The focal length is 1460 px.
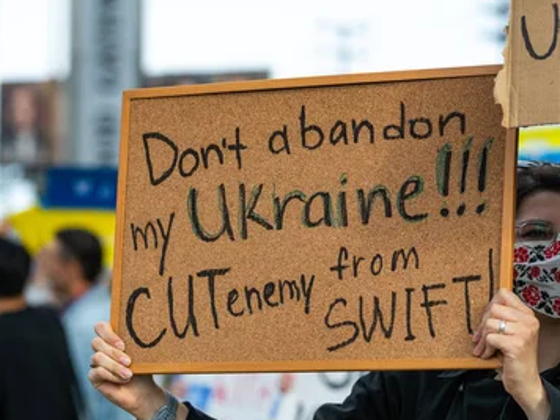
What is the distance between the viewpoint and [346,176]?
2780mm

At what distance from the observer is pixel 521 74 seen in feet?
8.42

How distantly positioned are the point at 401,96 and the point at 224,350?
1.96 ft

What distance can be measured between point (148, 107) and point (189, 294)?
398 mm

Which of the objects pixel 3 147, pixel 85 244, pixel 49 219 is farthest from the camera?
pixel 3 147

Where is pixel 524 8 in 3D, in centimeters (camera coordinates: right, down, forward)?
(44, -36, 259)

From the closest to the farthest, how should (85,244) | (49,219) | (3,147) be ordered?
(85,244)
(49,219)
(3,147)

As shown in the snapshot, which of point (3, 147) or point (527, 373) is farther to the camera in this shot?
point (3, 147)

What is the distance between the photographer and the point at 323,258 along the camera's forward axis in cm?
278

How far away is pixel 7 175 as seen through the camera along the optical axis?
228 feet

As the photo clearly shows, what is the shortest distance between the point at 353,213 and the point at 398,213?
0.10 metres

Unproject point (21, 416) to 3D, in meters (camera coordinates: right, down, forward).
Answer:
(-1.11, 0.88, 6.31)

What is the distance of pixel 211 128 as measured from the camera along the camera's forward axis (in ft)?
9.54

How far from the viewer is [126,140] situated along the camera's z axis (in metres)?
2.96

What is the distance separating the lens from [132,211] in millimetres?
2937

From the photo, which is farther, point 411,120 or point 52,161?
point 52,161

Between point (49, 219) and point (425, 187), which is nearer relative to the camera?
point (425, 187)

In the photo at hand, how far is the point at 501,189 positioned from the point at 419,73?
284 mm

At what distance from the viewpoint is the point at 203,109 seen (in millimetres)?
2924

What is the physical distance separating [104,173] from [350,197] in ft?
28.4

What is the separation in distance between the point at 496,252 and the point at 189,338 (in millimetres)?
636

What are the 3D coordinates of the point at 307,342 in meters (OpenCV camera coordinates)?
(0.05, 0.25, 2.77)

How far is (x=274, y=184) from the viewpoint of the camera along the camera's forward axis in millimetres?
2843
